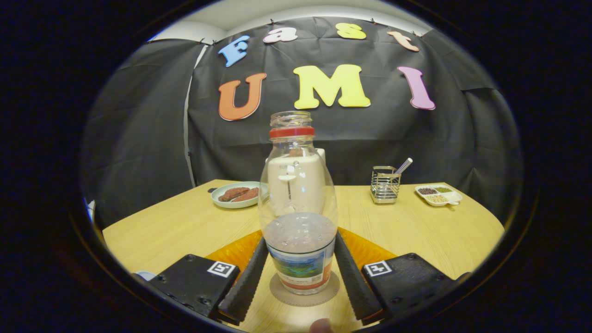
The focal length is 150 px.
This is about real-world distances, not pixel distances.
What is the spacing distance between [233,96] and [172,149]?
57.3 cm

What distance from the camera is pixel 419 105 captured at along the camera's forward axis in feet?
1.54

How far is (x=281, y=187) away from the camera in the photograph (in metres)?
0.10

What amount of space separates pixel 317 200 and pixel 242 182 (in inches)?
21.33

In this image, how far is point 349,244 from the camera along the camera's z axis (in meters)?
0.10

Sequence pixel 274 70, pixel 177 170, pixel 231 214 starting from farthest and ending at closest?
pixel 177 170
pixel 274 70
pixel 231 214

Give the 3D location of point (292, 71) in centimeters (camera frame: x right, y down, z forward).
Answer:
(-3.8, -58.0, 60.5)

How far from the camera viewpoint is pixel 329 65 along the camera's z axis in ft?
1.83

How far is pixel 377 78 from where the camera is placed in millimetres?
507

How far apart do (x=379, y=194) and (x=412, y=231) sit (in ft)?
0.55

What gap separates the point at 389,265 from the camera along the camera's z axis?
0.202 ft

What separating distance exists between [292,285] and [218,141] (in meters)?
0.87

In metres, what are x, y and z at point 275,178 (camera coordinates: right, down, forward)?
(-0.016, 0.005, 0.097)

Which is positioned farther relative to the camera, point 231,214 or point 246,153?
point 246,153

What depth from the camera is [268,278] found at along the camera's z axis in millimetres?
168

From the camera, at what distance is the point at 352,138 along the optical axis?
0.59 meters

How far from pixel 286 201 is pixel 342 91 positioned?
66.6cm

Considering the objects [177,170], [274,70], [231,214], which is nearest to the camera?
[231,214]

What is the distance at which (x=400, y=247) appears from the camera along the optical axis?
19.6 centimetres

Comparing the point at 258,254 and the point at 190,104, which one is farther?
the point at 190,104

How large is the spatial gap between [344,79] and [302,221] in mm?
726

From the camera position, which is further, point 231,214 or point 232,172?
point 232,172

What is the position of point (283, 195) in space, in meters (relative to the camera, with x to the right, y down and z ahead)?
(-0.011, 0.017, 0.095)
